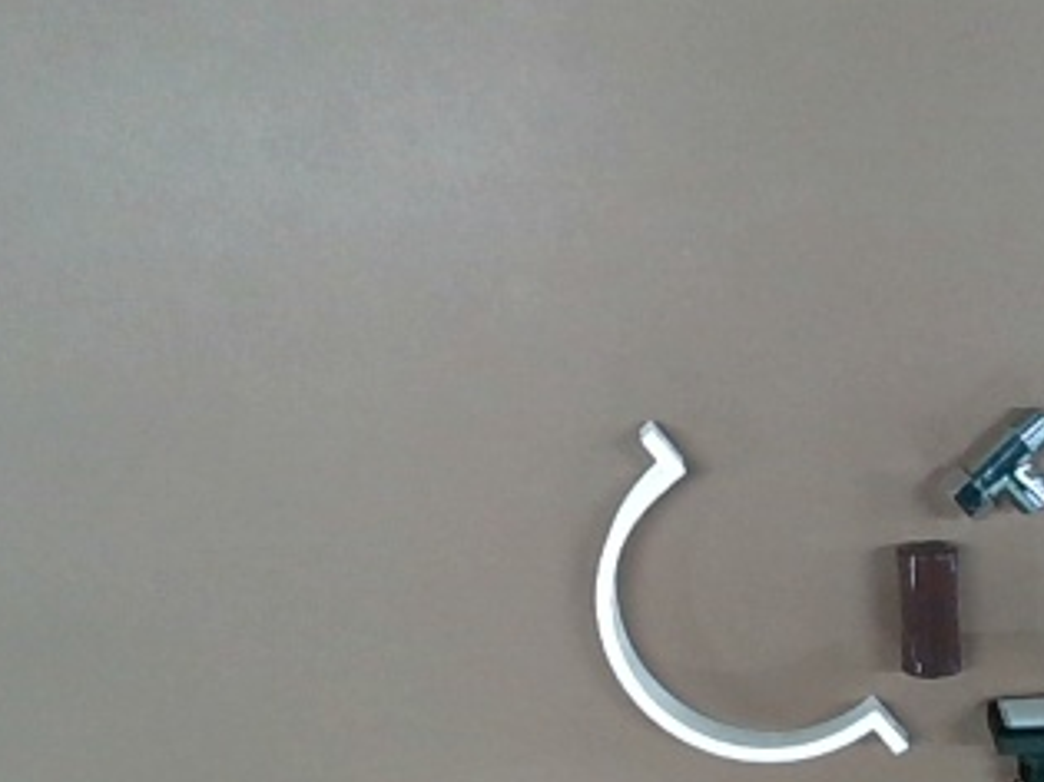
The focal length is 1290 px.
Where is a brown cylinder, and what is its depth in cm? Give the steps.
Pixel: (929, 568)
Opposite edges: (925, 541), (932, 677)
Span in pixels = √((932 − 925)² + (677 − 541)²) = 136 px
Real span ≈ 6.5 cm
Distance = focal length × real span / span in pixels = 1290 × 6.5 / 136 = 61.7 cm
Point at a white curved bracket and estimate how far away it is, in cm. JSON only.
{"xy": [700, 730], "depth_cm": 62.9}
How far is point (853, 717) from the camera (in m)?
0.622
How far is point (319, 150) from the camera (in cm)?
60.2
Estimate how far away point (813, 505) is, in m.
0.624
